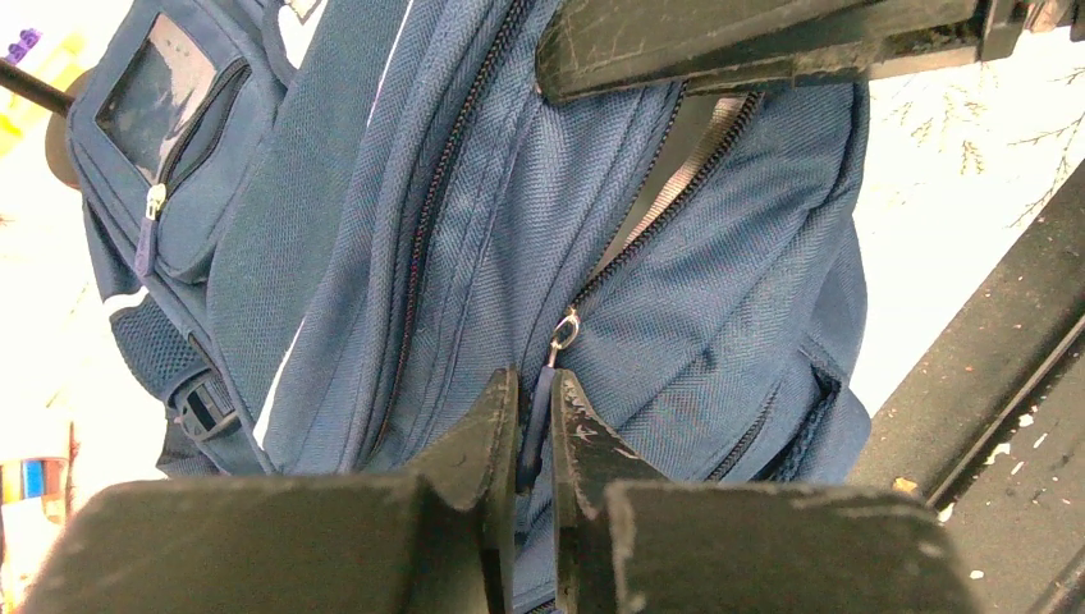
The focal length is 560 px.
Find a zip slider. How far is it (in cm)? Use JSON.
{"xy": [156, 195], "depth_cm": 29.1}
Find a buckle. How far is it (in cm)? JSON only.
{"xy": [205, 415], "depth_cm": 30.5}
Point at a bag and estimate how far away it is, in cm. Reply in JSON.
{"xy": [389, 223], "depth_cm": 13.9}
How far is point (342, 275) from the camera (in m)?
0.178
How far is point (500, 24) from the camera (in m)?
0.128
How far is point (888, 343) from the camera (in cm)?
24.5
